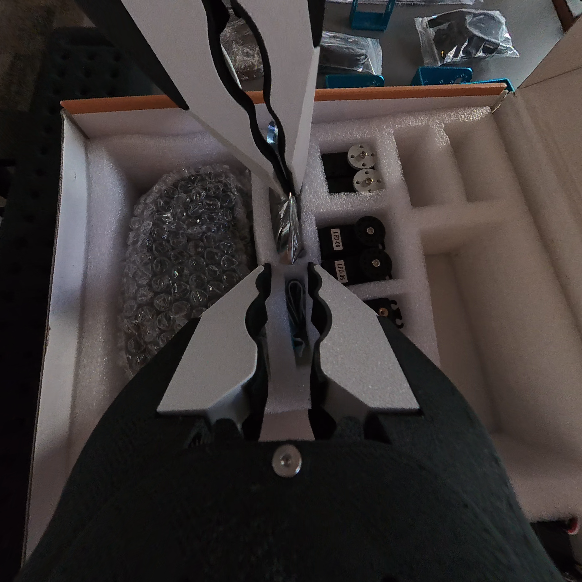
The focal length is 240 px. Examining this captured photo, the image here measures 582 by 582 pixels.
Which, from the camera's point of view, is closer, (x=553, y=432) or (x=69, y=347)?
(x=69, y=347)

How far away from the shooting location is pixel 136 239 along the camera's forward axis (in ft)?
0.47

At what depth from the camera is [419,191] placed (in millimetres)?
179

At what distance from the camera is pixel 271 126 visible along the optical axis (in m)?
0.15

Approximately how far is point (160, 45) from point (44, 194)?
0.629 ft

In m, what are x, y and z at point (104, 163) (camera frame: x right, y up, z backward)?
(-0.117, 0.080, -0.154)

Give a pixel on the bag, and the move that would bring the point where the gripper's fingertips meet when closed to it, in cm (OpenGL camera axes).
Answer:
(288, 234), offset (0.0, 1.9, 1.3)

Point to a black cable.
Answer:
(296, 302)

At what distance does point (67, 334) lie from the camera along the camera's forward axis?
4.82 inches

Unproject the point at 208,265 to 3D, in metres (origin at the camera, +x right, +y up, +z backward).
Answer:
(-0.049, 0.015, -0.144)

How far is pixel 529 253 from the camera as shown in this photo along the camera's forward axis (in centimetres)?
15.5

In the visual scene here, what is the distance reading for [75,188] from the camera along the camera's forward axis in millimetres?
140

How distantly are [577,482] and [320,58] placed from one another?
381mm

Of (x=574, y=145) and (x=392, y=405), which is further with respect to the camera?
(x=574, y=145)

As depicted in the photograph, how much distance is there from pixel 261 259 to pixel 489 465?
0.417 feet

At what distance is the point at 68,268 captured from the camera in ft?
0.42

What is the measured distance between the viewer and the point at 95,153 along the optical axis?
0.502 ft

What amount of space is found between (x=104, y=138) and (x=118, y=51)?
0.17 meters
